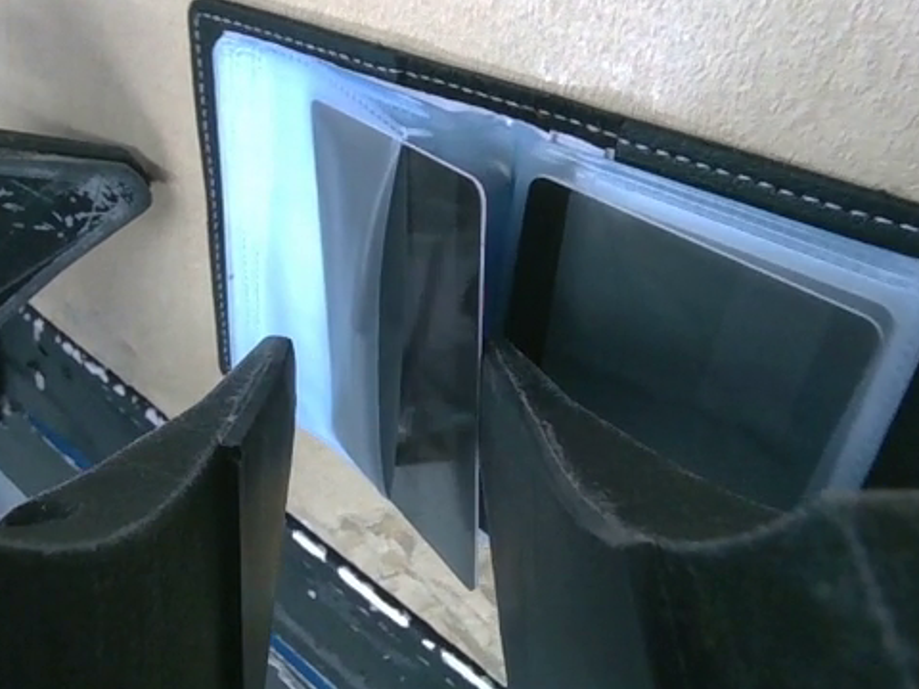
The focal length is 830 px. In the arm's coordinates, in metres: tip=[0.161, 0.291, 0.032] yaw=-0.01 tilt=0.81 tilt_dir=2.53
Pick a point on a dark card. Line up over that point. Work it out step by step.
Dark card: pixel (437, 330)
Spot straight below the gripper: (435, 319)
Gap right in the image ~ 0.000 m
Gap up in the image ~ -0.002 m
Image right, in the arm's axes = (cos(yaw), sin(yaw)) = (cos(-0.01), sin(-0.01)) = (1.000, -0.010)
Image up, in the arm's axes = (-sin(yaw), cos(yaw)) = (0.010, 1.000)
Move = gap right * image right + gap up * image up = 0.000 * (1.000, -0.010) + (-0.002) * (0.010, 1.000) = (0.000, -0.002) m
Target = tip + move = (0.161, 0.291) + (0.000, -0.002) = (0.161, 0.289) m
Distance to move = sqrt(0.000**2 + (-0.002)**2) = 0.002 m
Lined up already (within 0.02 m)? 0.002 < 0.02, so yes
